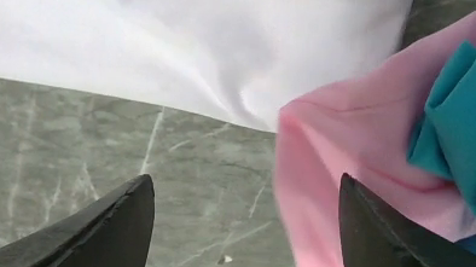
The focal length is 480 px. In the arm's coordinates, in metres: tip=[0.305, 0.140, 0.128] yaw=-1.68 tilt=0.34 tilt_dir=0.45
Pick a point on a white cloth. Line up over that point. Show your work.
White cloth: at (193, 15)
Spot straight below the gripper: (293, 43)
Gap right in the image: about -0.052 m
Gap up in the image: about 0.011 m
Image right, in the arm's axes = (cos(yaw), sin(yaw)) = (cos(-1.68), sin(-1.68)) = (-0.109, -0.994)
Image up, in the arm's axes = (-sin(yaw), cos(yaw)) = (0.994, -0.109)
Move = gap right * image right + gap up * image up = -0.052 * (-0.109, -0.994) + 0.011 * (0.994, -0.109) = (0.017, 0.050) m
Target = tip + move = (0.305, 0.140) + (0.017, 0.050) = (0.322, 0.190) m
Distance to move = sqrt(0.017^2 + 0.050^2) = 0.053 m
Already lined up (within 0.02 m)? 0.053 >= 0.02, so no
